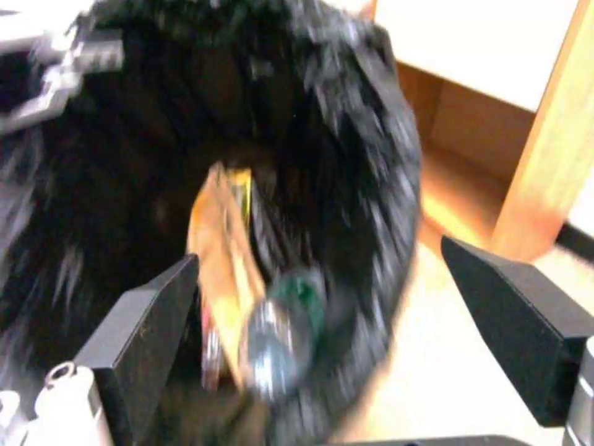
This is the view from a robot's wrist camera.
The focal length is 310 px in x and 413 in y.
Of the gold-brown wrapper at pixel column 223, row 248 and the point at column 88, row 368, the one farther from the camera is the gold-brown wrapper at pixel column 223, row 248.
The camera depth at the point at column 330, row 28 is 8.3 inches.
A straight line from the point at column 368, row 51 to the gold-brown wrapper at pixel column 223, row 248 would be 8.4 inches long.
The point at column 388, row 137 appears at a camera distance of 7.5 inches.
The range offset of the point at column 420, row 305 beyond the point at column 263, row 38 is 11.8 inches.
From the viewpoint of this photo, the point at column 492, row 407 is 17.0 inches away.
